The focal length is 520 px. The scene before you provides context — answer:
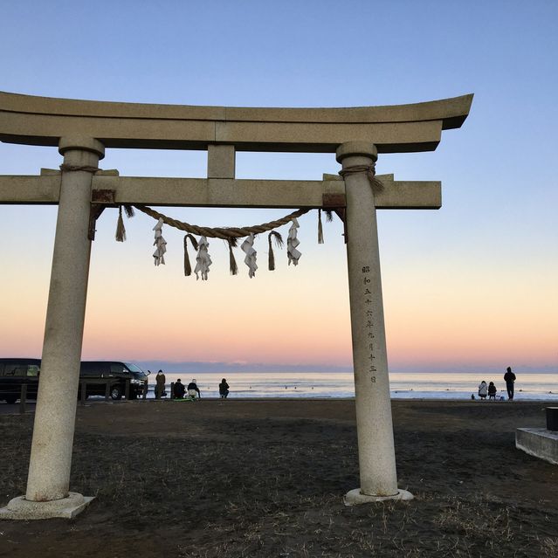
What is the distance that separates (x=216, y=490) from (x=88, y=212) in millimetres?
4492

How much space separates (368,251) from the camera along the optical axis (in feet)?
22.8

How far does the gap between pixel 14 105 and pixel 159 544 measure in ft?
19.8

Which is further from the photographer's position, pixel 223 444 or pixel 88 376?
pixel 88 376

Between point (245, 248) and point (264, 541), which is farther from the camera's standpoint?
point (245, 248)

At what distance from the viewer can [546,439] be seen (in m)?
9.90

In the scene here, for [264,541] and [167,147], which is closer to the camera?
[264,541]

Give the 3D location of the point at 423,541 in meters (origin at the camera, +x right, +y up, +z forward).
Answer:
(1.38, -2.51, 4.97)

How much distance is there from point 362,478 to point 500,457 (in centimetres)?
507

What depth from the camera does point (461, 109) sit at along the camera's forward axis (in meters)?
7.20

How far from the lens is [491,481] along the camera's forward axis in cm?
821

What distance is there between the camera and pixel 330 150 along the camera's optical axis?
757cm

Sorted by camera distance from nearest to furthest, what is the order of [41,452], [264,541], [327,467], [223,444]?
[264,541] → [41,452] → [327,467] → [223,444]

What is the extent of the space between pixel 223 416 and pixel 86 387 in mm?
12370

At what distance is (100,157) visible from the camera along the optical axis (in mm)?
7454

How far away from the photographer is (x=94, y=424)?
15259 mm

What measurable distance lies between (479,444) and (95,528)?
8.77 meters

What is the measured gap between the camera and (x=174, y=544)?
221 inches

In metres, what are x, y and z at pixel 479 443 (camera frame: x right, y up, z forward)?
(4.57, -3.74, 11.83)

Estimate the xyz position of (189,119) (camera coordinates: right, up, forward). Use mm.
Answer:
(-1259, 2260, 7343)

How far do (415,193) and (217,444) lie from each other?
7543 mm

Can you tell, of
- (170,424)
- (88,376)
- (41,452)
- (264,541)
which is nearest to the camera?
(264,541)

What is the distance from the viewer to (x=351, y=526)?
5475mm
